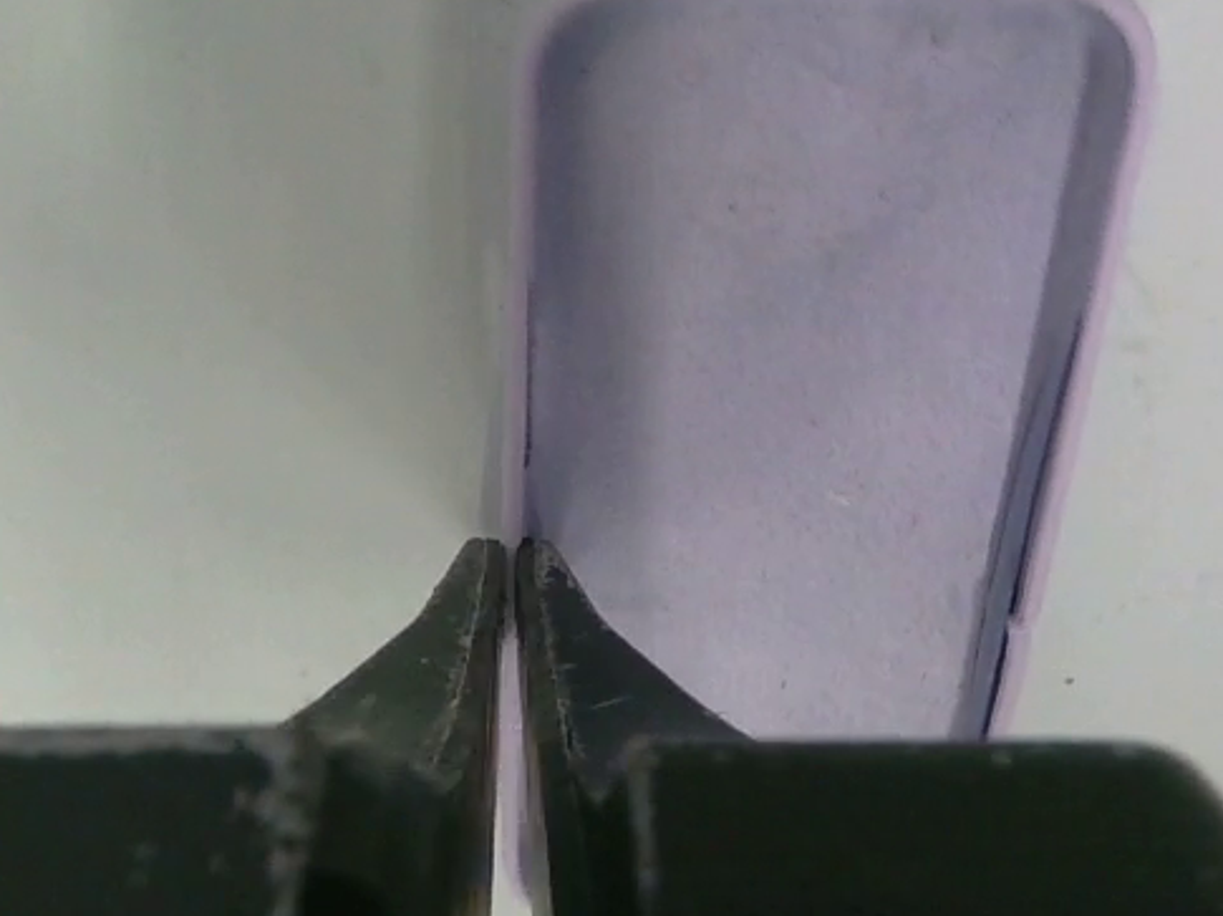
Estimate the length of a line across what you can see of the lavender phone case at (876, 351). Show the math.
Actual size ≈ 8.1 cm
Edge pixels: (514, 331), (1091, 363)
Size in pixels = sqrt((1091 - 514)^2 + (363 - 331)^2) = 578 px
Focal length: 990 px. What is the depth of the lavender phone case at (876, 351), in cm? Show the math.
Depth = focal length * actual size / size in pixels = 990 * 8.1 / 578 = 13.9 cm
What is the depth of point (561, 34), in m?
0.13
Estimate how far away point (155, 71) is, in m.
0.13
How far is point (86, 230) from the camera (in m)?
0.14
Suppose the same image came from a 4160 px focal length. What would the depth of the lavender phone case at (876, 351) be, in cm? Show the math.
Depth = focal length * actual size / size in pixels = 4160 * 8.1 / 578 = 58.3 cm
